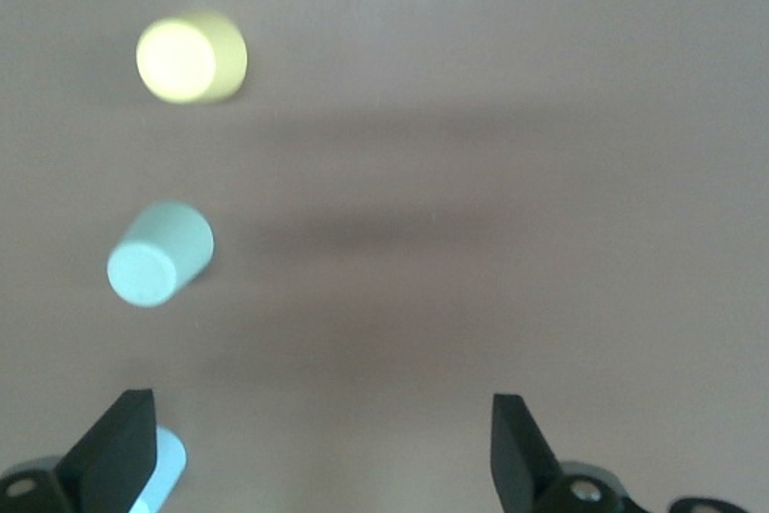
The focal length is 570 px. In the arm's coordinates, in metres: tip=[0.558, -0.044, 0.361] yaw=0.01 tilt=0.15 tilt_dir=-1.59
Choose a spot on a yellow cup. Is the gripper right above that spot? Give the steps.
Yellow cup: at (191, 55)
Going straight down, the gripper lands at: (352, 159)
Error right in the picture ≈ -0.112 m
Error up in the picture ≈ 0.094 m
Picture right, in the arm's axes = (cos(yaw), sin(yaw)) = (cos(0.01), sin(0.01)) = (1.000, 0.010)
Picture up, in the arm's axes = (-sin(yaw), cos(yaw)) = (-0.010, 1.000)
Move = error right * picture right + error up * picture up = -0.112 * (1.000, 0.010) + 0.094 * (-0.010, 1.000) = (-0.113, 0.093) m
Goal = tip + move = (0.558, -0.044) + (-0.113, 0.093) = (0.445, 0.049) m
Distance to move = sqrt((-0.113)^2 + 0.093^2) = 0.146 m
Lined up (within 0.02 m)? 0.146 >= 0.02, so no
